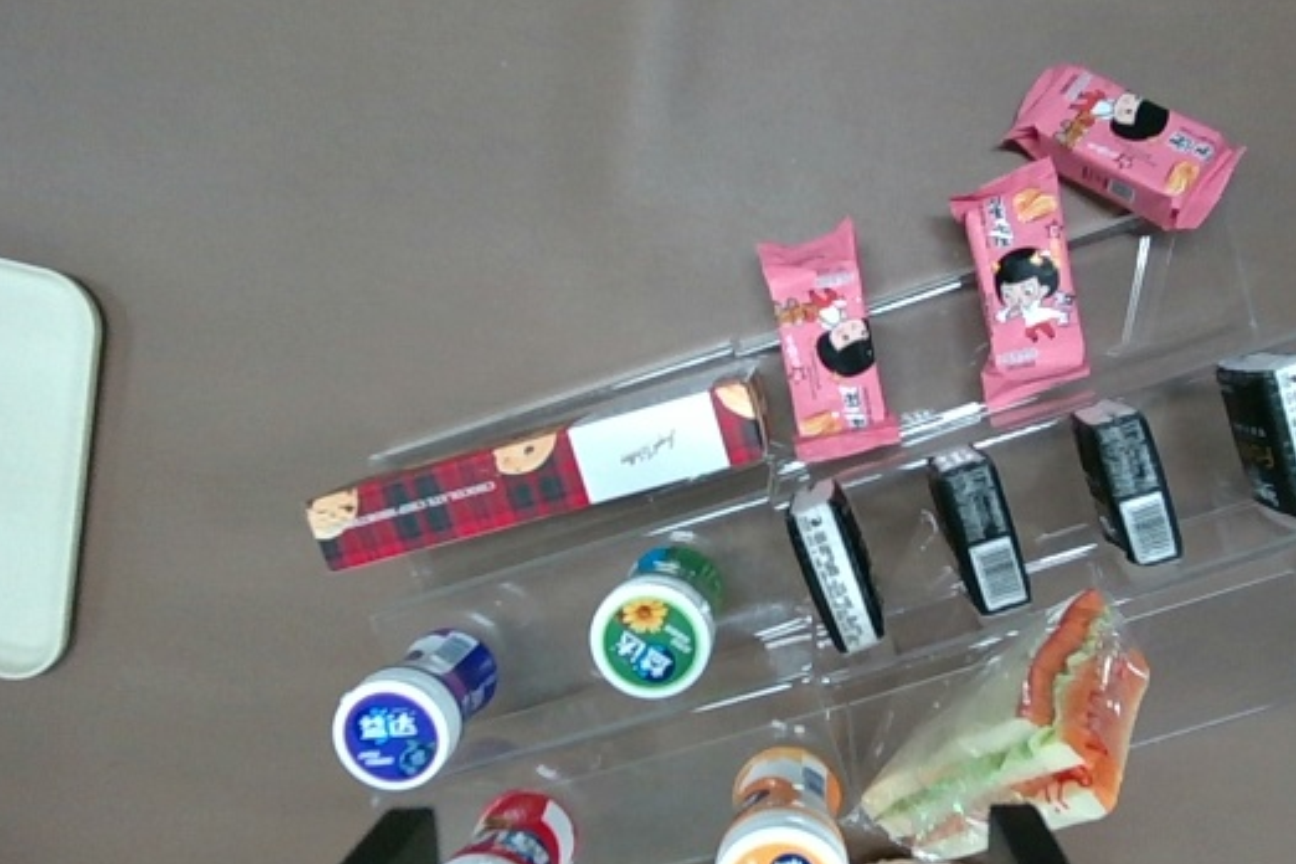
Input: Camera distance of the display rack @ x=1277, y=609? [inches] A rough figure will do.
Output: It's roughly 23 in from the lens.
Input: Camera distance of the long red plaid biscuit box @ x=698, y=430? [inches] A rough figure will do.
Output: It's roughly 19 in from the lens.
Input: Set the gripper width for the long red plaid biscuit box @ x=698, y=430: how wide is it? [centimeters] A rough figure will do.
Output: My estimate is 4 cm.
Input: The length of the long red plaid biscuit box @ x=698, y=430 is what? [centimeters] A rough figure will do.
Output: Around 24 cm long.
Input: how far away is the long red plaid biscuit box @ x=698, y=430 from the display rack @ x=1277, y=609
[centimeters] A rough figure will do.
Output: roughly 38 cm
